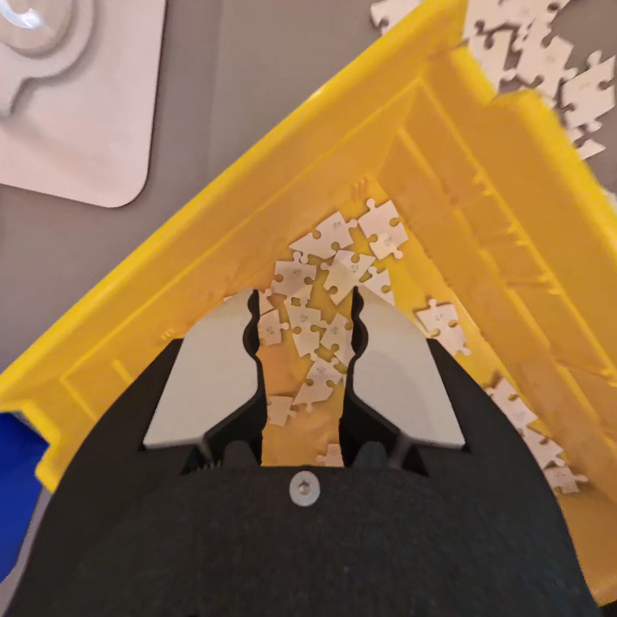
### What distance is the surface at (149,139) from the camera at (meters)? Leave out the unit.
0.175

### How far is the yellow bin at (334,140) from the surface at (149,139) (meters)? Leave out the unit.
0.152

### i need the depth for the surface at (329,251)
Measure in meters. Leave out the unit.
0.175

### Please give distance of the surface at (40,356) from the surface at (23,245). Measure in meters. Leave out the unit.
0.172

